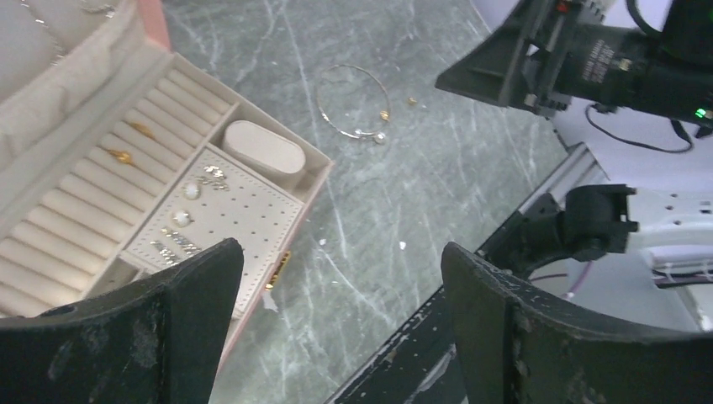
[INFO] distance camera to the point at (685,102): 9.9 inches.
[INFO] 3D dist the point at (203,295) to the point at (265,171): 8.6 inches.
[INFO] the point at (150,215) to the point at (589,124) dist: 29.4 inches.
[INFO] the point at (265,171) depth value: 12.5 inches.
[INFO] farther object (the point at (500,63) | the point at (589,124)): The point at (589,124).
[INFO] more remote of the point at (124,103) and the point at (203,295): The point at (124,103).
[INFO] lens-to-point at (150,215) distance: 10.6 inches.
